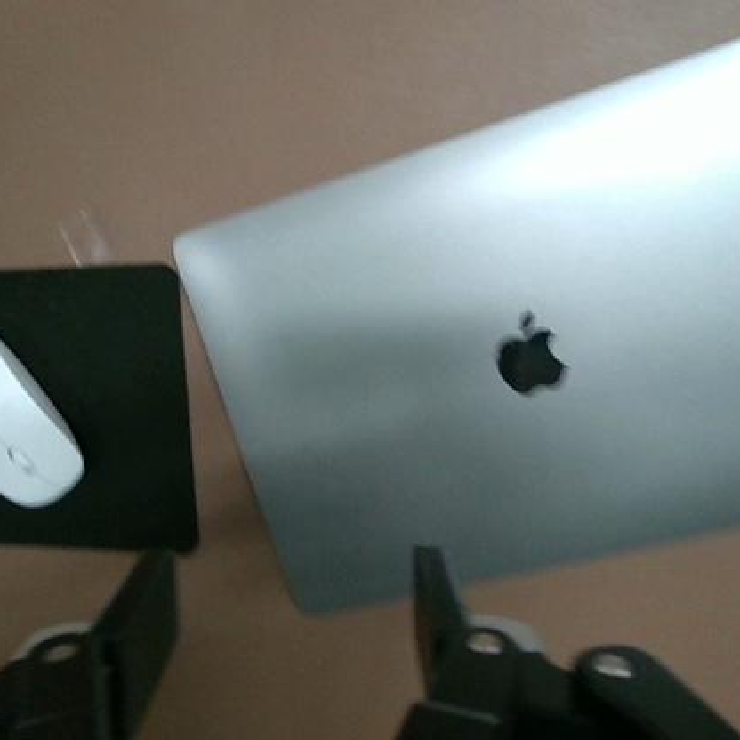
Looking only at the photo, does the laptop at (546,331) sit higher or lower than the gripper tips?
Higher.
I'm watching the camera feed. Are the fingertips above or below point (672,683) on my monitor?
Above.
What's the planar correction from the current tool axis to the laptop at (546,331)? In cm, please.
10.8 cm right, then 4.3 cm up.
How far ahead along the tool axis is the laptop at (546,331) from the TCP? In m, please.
0.162 m.
